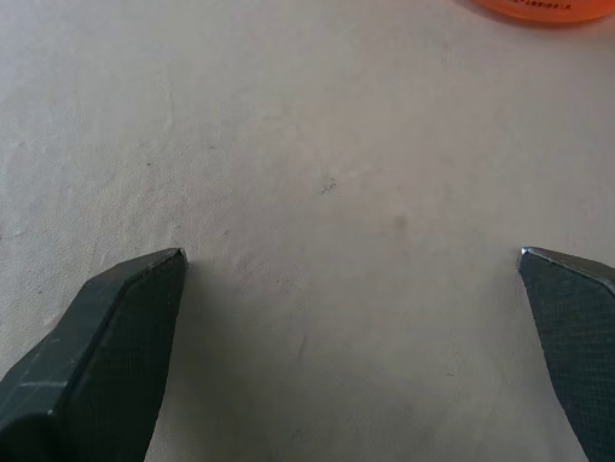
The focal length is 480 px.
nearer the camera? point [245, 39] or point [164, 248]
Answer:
point [164, 248]
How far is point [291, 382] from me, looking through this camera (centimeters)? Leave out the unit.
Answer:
9.2
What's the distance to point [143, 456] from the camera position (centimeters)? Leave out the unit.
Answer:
7.1
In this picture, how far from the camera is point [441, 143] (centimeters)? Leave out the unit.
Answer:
11.6
